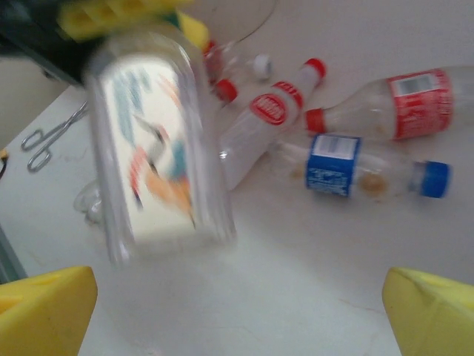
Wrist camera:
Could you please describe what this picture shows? A clear container with a colourful bird picture on it appears close to the camera above a white surface scattered with plastic bottles, with a metal tool with finger loops at the left and yellow gripper fingers at the lower edges.
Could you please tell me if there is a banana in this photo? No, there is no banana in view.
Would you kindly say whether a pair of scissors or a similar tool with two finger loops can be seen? Yes, on the left.
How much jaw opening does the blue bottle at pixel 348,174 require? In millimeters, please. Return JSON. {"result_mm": 51}
